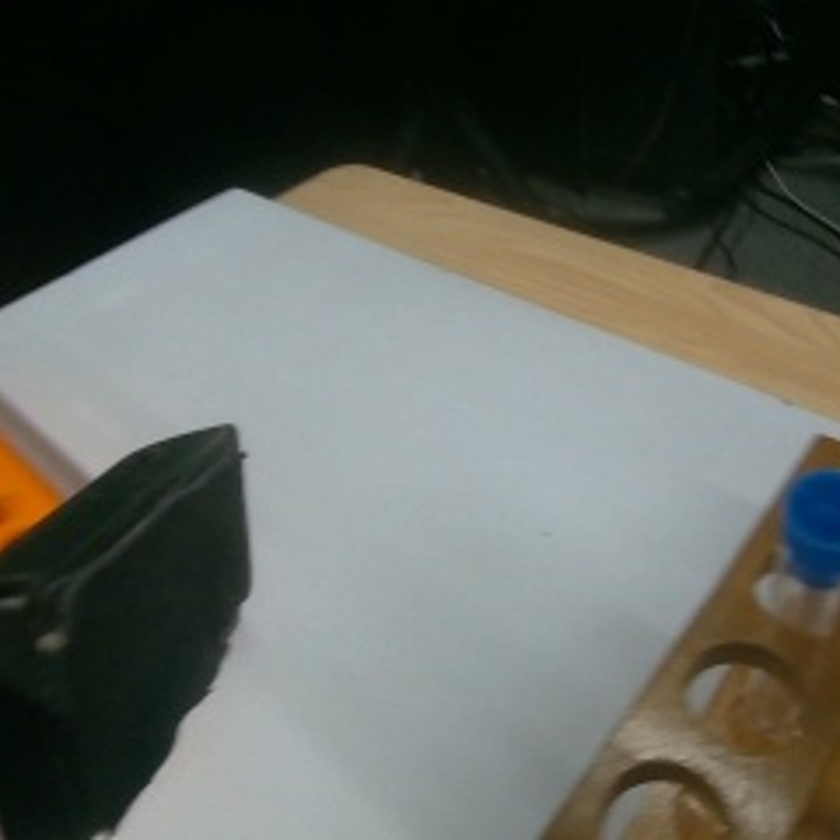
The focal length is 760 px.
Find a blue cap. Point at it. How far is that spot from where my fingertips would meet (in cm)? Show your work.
Where the fingertips would meet: pixel (573, 463), depth ≈ 11.2 cm
Blue cap: pixel (831, 505), depth ≈ 13.2 cm
Ahead = object depth - fingertip depth = 13.2 - 11.2 = 2.0 cm
Right of the fingertips ≈ 4.7 cm
Down from the fingertips ≈ 0.9 cm
Straight-line distance = √(ahead² + right² + down²) = √(2.0² + 4.7² + 0.9²) = 5.2 cm
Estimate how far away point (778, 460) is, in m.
0.301
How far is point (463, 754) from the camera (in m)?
0.228
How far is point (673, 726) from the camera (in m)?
0.142
